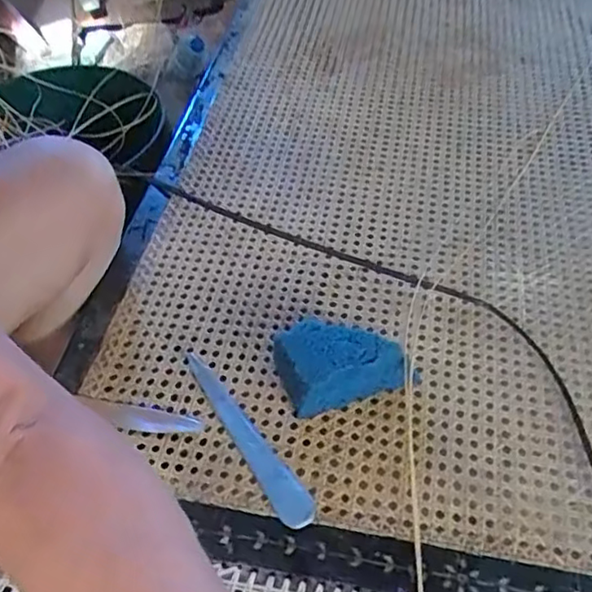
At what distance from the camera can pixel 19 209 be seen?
0.61 m

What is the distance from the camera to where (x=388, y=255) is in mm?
667

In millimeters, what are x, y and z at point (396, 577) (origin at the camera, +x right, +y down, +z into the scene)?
(75, 210, 459)

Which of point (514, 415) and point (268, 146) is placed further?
point (268, 146)

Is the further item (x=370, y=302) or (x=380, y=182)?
(x=380, y=182)

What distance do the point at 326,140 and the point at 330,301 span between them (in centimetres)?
27.8

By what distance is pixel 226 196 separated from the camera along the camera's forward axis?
2.403ft

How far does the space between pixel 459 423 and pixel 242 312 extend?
0.23 meters

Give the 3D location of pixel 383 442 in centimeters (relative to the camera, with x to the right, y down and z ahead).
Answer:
(7.4, 12.5, 52.5)

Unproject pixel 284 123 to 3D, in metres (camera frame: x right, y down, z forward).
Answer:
(-0.015, -0.231, 0.827)

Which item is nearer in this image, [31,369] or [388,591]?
[31,369]

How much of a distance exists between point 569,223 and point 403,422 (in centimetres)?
32.3

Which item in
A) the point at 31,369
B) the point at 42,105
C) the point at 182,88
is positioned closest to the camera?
the point at 31,369

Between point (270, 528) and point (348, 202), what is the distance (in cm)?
39.0

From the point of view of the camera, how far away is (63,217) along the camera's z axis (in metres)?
0.60

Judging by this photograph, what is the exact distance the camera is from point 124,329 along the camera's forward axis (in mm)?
604

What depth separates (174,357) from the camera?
58.4 cm

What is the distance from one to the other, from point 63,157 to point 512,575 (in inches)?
20.80

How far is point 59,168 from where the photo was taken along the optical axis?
23.25 inches

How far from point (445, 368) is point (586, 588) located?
20.2cm

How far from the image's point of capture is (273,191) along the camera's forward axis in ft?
2.42

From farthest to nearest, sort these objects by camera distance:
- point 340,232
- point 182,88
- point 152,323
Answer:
1. point 182,88
2. point 340,232
3. point 152,323

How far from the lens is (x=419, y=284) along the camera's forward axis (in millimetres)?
628
